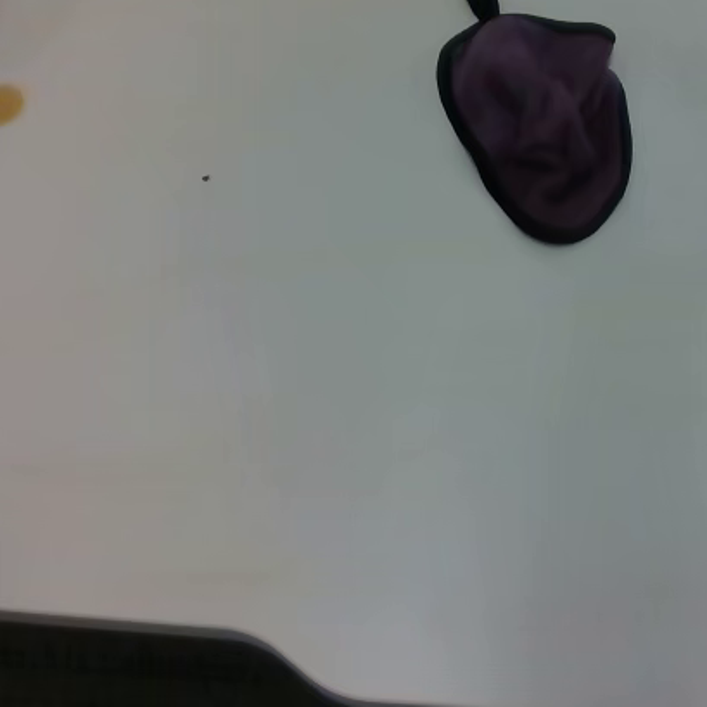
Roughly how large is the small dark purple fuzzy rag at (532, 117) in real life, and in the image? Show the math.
Physical size ≈ 12.4 cm
Opposite edges: (440, 79), (630, 157)
Apparent size = √((630 - 440)² + (157 - 79)²) = 205 px
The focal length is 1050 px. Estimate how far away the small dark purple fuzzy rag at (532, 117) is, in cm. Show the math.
Depth = focal length · physical size / apparent size = 1050 · 12.4 / 205 = 63.5 cm
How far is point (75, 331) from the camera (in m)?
0.530
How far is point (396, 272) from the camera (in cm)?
56.1
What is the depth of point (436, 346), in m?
0.539
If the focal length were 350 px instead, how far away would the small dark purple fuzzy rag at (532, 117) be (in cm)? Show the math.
Depth = focal length · physical size / apparent size = 350 · 12.4 / 205 = 21.2 cm
